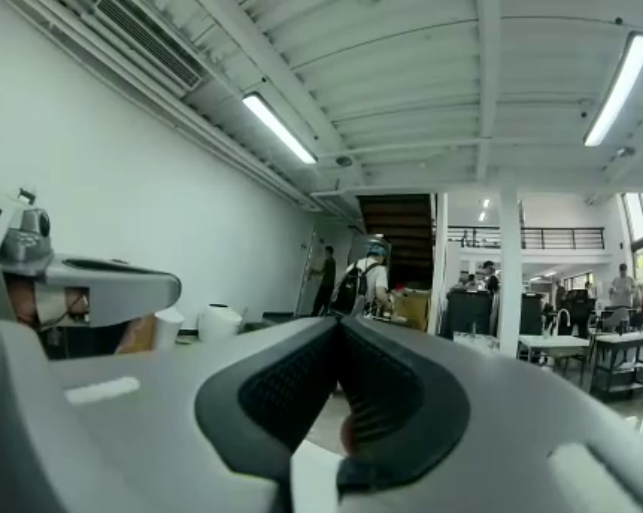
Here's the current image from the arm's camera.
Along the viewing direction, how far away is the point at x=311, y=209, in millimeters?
4324 mm.
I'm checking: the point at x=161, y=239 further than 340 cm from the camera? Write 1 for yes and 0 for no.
0
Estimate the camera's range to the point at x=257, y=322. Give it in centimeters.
373.1 cm.
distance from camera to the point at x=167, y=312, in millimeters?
2167 mm.
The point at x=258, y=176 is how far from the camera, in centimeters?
319.6 cm.
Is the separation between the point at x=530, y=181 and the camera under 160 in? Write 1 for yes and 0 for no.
1
